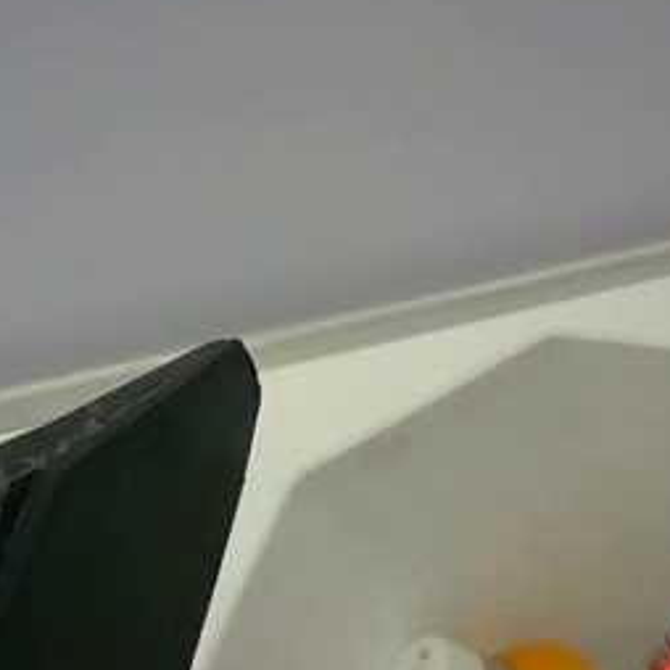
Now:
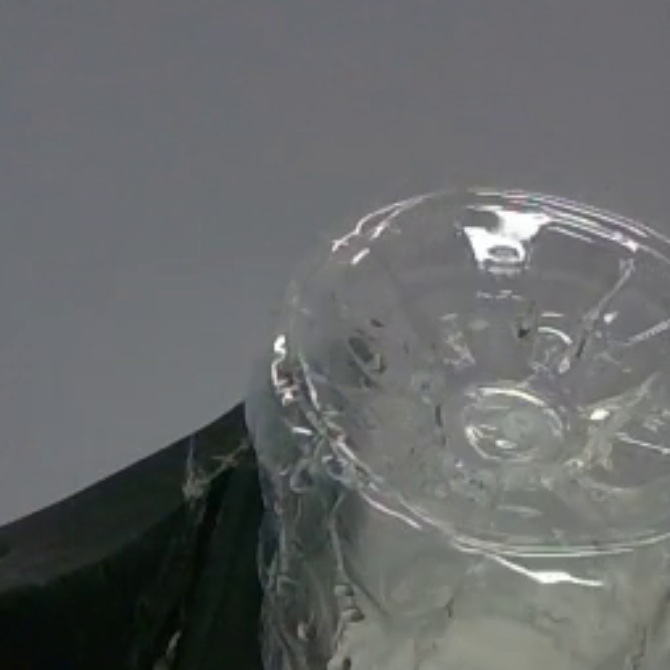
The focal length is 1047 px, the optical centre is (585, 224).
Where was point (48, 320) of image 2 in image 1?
out of view
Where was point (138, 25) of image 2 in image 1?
out of view
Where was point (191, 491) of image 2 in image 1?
on the gripper
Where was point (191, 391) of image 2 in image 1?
out of view
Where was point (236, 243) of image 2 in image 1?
out of view
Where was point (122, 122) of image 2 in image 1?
out of view
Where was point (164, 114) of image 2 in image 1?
out of view
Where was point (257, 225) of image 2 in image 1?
out of view
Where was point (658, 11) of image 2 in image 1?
out of view
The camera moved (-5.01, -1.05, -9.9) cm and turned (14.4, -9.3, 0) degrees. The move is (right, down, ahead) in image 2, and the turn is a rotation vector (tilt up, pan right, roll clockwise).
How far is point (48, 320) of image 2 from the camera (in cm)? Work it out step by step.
Same point in image 1: out of view, so can't triangulate
Estimated depth ≈ 66.1 cm
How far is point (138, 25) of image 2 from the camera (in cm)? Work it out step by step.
Same point in image 1: out of view, so can't triangulate
Estimated depth ≈ 56.8 cm
